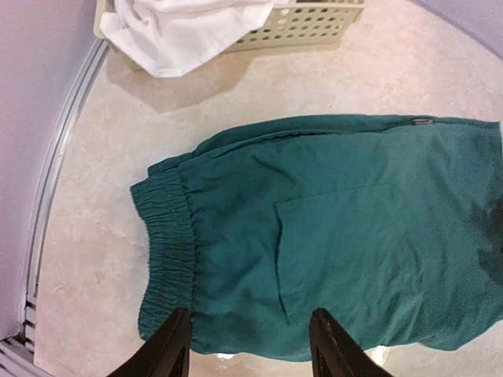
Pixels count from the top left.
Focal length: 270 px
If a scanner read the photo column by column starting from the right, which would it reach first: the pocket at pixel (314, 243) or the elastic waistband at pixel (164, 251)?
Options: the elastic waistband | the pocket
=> the pocket
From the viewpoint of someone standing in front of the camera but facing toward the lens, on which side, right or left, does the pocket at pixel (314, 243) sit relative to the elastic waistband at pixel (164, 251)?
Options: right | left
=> left
